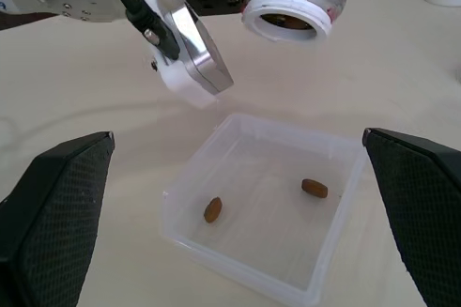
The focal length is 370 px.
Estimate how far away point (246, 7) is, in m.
0.170
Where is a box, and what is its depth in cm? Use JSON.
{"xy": [271, 240], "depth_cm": 23.5}
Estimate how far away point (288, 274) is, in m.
0.213
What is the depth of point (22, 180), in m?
0.069
